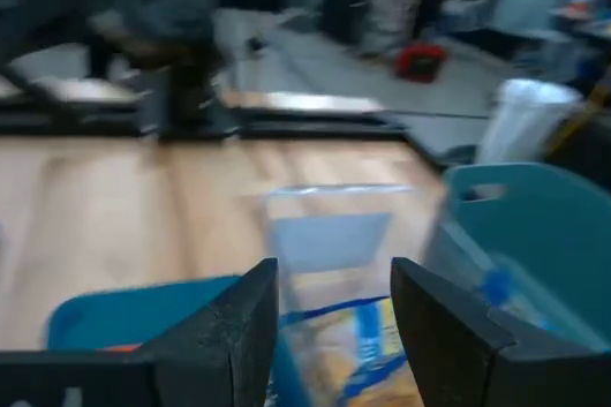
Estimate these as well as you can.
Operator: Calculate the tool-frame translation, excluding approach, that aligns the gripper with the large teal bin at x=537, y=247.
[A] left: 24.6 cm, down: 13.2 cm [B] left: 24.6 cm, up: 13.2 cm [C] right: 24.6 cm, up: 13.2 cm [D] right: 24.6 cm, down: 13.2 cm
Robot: D
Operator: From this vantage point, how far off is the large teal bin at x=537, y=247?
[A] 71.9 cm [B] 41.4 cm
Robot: B
